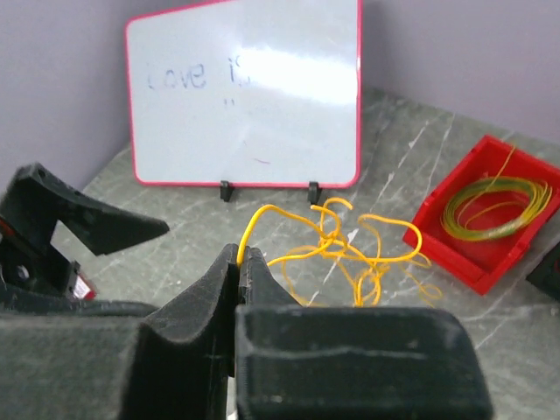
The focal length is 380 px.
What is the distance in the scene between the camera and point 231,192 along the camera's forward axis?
2.127 ft

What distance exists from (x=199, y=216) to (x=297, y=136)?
0.717 feet

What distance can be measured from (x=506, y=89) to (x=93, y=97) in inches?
27.61

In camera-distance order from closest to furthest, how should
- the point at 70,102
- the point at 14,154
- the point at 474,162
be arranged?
the point at 474,162, the point at 14,154, the point at 70,102

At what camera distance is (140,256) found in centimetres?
63.2

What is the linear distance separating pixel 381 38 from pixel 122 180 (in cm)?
53.8

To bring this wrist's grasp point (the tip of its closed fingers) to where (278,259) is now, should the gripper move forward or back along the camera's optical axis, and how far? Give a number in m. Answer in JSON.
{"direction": "forward", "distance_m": 0.421}

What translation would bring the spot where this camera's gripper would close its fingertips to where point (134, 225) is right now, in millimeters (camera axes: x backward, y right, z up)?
(-178, -114, 4)

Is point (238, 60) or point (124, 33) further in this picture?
point (124, 33)

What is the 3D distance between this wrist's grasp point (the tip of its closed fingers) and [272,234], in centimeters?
45.9

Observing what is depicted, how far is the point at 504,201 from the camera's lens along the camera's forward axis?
0.546m

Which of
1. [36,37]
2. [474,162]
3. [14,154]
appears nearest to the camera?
[474,162]

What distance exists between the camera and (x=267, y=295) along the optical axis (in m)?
0.093

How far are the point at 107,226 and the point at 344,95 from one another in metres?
0.380

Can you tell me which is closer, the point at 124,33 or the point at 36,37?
the point at 36,37

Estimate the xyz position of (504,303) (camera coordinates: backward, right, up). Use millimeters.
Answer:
(-499, 285, -119)

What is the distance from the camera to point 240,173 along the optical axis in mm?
630

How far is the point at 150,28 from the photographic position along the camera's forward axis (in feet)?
2.118

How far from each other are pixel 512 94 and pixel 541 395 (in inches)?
16.08

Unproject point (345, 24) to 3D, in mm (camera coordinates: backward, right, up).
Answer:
(-538, 91, 261)

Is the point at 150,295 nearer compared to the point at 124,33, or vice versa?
the point at 150,295

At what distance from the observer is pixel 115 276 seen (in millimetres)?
621

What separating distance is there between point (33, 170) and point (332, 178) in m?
0.399

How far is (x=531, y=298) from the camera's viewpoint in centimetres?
49.5

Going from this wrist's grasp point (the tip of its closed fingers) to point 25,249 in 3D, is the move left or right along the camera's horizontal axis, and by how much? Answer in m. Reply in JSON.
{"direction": "left", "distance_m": 0.177}

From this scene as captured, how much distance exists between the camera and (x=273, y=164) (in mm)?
607

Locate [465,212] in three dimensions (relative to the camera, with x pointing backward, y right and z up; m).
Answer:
(-0.561, 0.266, -0.003)
